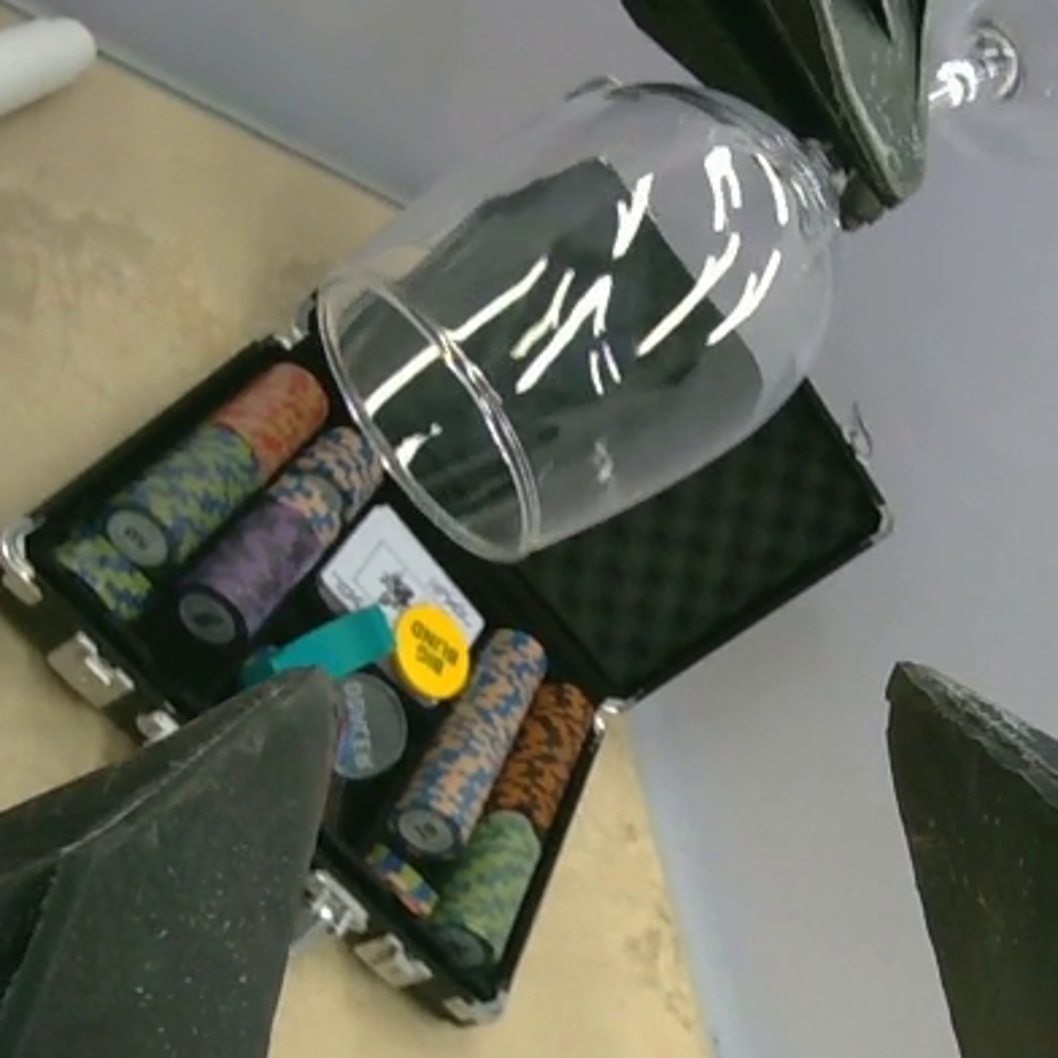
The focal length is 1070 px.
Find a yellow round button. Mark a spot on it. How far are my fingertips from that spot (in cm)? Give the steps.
Where the fingertips would meet: pixel (607, 689), depth ~ 14.9 cm
Yellow round button: pixel (430, 654), depth ~ 54.9 cm
Forward = object depth - fingertip depth = 54.9 - 14.9 = 40.0 cm
Right of the fingertips ~ -9.5 cm
Down from the fingertips ~ 3.0 cm
Distance = sqrt(forward**2 + right**2 + down**2) = sqrt(40.0**2 + (-9.5)**2 + 3.0**2) = 41.2 cm
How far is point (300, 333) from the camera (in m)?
0.55
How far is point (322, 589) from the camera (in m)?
0.52
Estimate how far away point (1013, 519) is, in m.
0.64
